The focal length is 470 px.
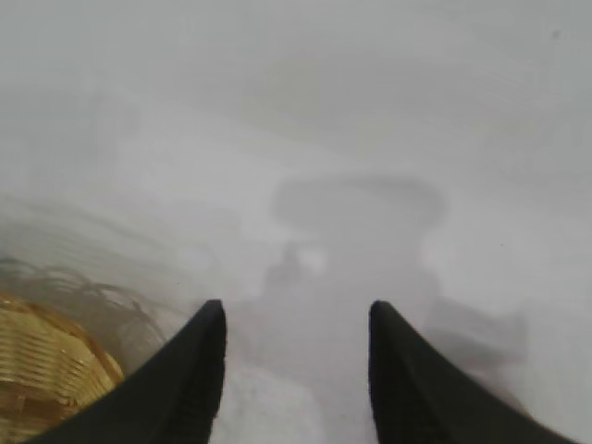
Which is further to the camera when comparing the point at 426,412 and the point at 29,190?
the point at 29,190

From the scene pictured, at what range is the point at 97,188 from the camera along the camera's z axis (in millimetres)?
296

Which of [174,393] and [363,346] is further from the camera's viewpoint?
[363,346]

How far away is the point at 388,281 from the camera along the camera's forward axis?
26.5 centimetres

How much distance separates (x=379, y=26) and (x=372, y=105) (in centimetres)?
4.9

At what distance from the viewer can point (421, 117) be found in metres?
0.27

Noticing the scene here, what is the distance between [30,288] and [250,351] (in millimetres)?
141

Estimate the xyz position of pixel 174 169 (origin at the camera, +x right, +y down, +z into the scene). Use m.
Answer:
(-0.076, -0.026, 0.291)

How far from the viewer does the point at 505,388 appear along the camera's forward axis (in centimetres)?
25.1

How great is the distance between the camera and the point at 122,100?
301mm

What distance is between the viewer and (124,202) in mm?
292

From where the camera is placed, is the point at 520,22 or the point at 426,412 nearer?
the point at 426,412

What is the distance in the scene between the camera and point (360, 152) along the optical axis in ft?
0.91

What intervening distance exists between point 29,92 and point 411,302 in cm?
27.3

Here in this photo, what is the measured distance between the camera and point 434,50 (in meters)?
0.28

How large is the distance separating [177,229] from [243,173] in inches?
2.07

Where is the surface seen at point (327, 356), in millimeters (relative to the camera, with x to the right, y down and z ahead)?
(16, 81, 265)

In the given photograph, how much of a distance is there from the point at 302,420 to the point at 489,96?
20.9 cm

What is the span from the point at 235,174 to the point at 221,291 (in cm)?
7.0

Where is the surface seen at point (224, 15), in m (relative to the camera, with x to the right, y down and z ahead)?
(-0.047, -0.124, 0.300)

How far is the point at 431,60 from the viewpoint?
278mm
